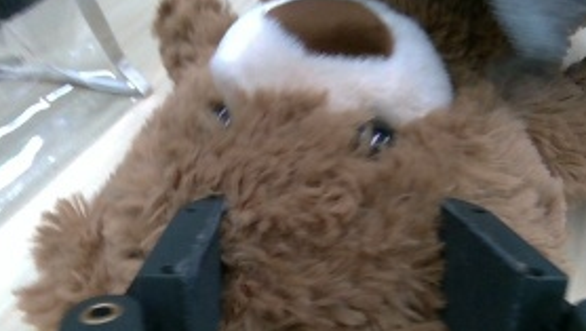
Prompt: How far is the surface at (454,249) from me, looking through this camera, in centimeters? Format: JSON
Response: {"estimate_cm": 8.9}

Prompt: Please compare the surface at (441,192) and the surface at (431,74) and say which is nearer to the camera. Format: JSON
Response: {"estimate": "surface at (441,192)"}

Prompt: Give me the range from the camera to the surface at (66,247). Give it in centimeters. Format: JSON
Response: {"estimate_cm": 11.6}

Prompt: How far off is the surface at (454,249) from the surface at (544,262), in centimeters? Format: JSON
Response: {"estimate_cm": 1.8}

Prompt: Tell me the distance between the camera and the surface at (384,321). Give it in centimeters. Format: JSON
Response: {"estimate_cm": 9.0}

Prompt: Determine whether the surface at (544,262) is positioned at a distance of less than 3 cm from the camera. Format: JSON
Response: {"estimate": false}

